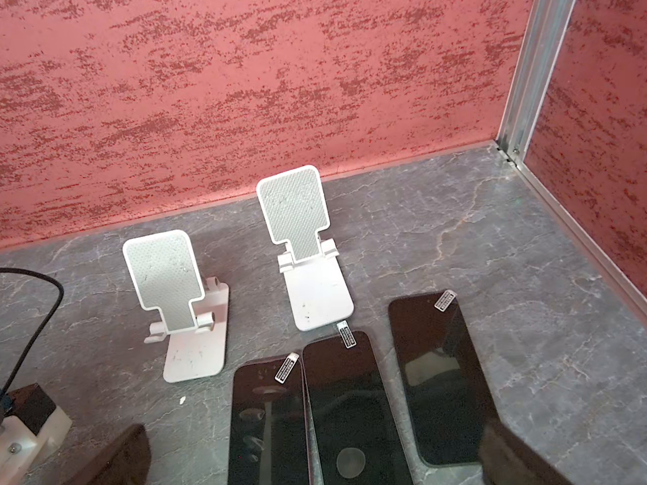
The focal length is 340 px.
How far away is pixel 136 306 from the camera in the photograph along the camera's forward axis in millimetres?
418

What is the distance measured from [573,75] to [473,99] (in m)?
0.116

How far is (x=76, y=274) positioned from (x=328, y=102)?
0.425 m

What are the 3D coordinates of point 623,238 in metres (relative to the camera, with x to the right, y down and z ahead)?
(0.349, -0.004, 0.411)

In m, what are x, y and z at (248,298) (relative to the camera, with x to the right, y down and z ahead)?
(-0.092, 0.064, 0.405)

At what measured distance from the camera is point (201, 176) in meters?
0.525

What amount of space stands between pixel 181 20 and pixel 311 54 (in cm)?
15.4

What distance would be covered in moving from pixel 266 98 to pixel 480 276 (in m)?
0.340

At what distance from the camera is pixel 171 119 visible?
1.492 ft

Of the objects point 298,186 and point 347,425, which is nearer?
point 347,425

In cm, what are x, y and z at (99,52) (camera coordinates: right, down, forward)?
(-26.1, -20.5, 38.9)

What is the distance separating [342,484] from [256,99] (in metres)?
0.422

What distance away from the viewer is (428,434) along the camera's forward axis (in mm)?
286

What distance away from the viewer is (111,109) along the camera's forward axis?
43.3 centimetres

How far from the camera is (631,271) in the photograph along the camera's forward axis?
16.07 inches

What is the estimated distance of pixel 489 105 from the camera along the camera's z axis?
528 millimetres

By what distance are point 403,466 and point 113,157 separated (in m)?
0.509

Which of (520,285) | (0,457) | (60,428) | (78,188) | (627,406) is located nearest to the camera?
(0,457)

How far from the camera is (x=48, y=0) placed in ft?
1.149

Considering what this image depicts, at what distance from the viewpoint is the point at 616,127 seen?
15.49 inches

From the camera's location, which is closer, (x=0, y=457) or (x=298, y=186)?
(x=0, y=457)

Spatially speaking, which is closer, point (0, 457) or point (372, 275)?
point (0, 457)

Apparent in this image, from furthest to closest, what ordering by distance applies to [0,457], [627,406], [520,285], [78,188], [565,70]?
[78,188] → [565,70] → [520,285] → [627,406] → [0,457]
